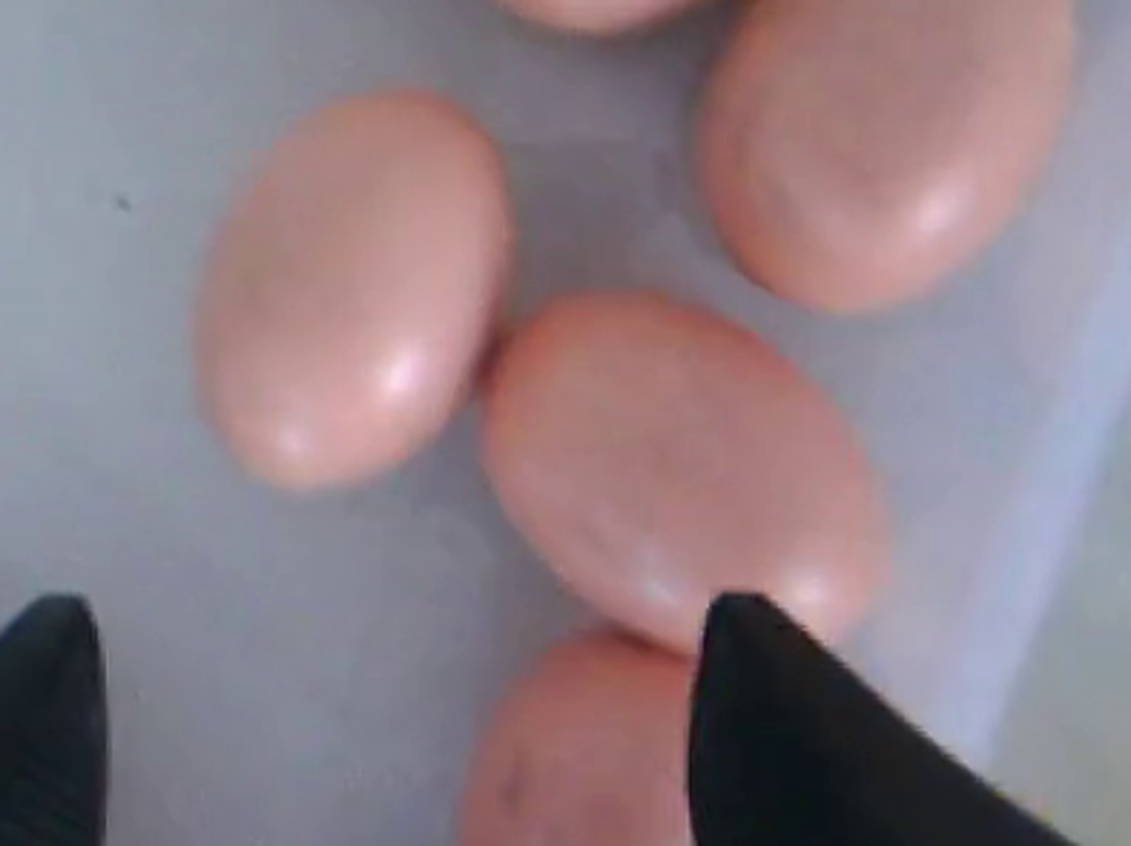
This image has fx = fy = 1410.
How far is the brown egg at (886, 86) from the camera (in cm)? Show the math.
Actual span ≈ 4.1 cm
Edge pixels: (757, 3), (1034, 181)
Span in the image = sqrt((1034 - 757)^2 + (181 - 3)^2) = 329 px
Distance from the camera = focal length * actual span / span in the image = 1410 * 4.1 / 329 = 17.6 cm
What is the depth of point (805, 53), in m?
0.178
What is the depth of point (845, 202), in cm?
17.8
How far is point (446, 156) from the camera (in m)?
0.186
